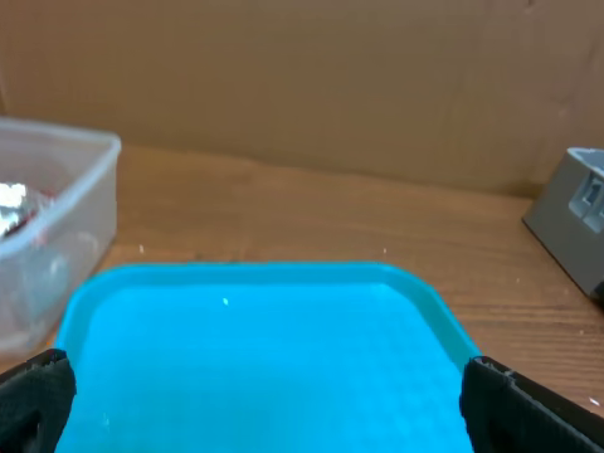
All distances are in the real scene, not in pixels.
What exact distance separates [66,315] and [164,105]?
0.377m

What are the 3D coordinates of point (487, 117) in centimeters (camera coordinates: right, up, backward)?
(25.1, 14.8, -57.5)

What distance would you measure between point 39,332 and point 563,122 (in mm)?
655

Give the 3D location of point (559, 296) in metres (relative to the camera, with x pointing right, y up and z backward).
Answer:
(0.257, -0.070, -0.428)

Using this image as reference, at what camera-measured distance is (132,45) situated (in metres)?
0.529

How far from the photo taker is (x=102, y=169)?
0.303m

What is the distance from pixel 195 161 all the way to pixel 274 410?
397mm

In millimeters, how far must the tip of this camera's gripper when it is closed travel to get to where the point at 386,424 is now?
207

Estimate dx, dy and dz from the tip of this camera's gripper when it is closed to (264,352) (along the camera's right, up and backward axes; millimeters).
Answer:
(-19, -59, -206)

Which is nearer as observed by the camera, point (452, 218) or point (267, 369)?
point (267, 369)

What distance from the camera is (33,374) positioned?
7.5 centimetres

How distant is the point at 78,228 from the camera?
0.959 feet

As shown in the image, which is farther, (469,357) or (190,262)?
(190,262)

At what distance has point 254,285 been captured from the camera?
360 mm

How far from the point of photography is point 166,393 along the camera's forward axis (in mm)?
258

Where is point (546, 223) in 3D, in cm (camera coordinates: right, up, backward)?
(29.8, 0.4, -52.2)

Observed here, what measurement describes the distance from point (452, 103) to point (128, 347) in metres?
0.500

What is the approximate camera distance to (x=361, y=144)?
0.596m

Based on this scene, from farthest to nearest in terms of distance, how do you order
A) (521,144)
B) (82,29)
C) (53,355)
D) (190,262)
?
(521,144), (82,29), (190,262), (53,355)

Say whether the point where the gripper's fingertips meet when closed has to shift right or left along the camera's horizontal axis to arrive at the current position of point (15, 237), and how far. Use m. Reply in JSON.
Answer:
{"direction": "left", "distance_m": 0.153}

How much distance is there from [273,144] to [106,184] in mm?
306

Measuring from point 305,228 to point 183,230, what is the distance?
0.134 metres

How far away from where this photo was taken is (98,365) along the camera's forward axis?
265 mm

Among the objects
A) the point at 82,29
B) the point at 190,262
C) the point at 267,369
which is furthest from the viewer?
the point at 82,29

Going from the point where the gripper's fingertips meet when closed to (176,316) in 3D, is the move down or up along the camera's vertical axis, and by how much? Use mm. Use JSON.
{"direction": "down", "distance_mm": 37}

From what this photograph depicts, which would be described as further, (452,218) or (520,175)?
(520,175)

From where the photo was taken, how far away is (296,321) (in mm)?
333
